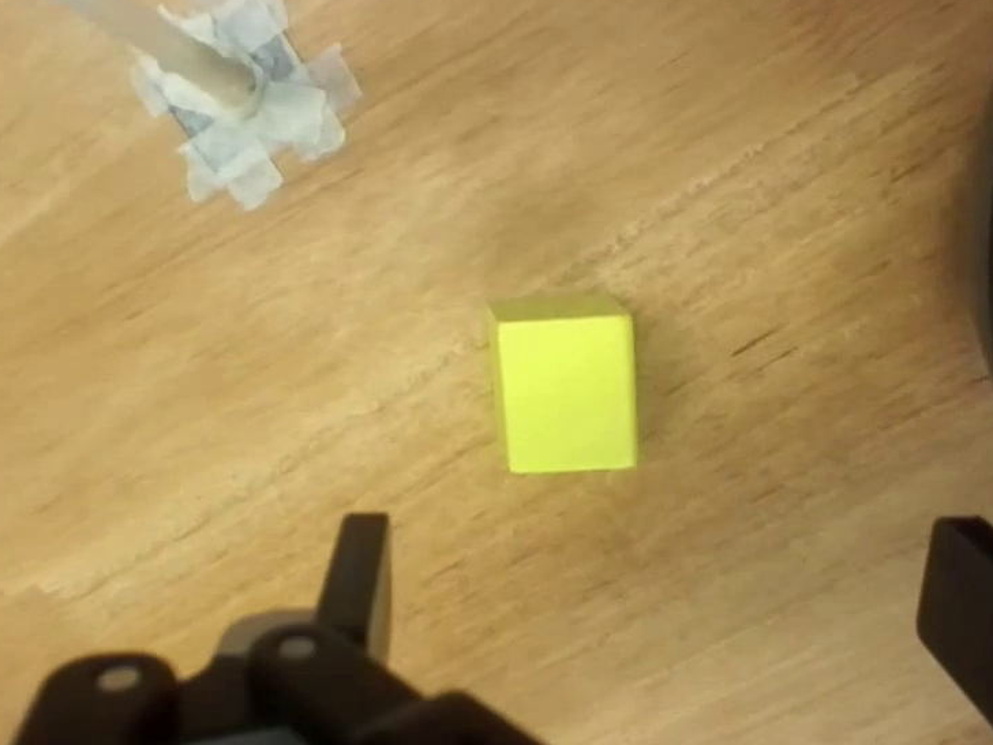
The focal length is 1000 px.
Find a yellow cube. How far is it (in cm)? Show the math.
Position in the image: (566, 390)
Endpoints: (499, 387), (636, 380)
Span in pixels = √((636 - 499)² + (387 - 380)²) = 137 px
Actual span ≈ 2.9 cm
Distance = focal length · actual span / span in pixels = 1000 · 2.9 / 137 = 21.2 cm
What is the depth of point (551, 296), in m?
0.234
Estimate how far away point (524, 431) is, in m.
0.217
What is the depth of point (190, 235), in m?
0.241
